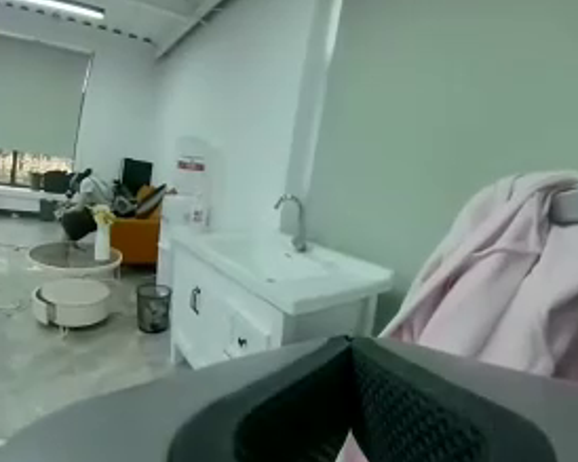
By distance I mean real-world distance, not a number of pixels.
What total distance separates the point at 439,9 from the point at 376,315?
154.3 centimetres

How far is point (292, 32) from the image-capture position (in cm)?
187.2

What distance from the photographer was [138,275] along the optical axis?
3330 millimetres

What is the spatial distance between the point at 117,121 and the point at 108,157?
61.9 centimetres

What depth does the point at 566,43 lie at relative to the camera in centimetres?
76.4

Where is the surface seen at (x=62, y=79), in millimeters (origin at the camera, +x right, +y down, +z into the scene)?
(-3850, -2341, 4498)

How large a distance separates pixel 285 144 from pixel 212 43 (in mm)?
2141

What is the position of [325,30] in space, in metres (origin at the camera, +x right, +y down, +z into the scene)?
(0.201, -1.273, 1.776)

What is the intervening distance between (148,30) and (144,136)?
1767 millimetres

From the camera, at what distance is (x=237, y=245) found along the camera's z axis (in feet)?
5.773

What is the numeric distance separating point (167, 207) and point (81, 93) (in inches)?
150.98

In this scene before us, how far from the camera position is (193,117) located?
3.375 metres

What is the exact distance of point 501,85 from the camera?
0.996 meters

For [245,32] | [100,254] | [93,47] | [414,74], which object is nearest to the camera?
[414,74]

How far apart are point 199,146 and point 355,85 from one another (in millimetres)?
1529

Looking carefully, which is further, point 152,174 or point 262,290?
point 152,174

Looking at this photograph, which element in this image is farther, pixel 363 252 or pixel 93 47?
pixel 93 47

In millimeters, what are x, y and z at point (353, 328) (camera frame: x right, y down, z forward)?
(255, 403, 1281)

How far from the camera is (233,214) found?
7.882 feet

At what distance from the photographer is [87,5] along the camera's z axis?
2889mm

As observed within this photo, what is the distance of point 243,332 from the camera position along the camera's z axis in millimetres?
1168

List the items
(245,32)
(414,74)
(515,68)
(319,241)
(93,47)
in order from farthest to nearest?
(93,47) → (245,32) → (319,241) → (414,74) → (515,68)

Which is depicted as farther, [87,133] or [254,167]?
[87,133]
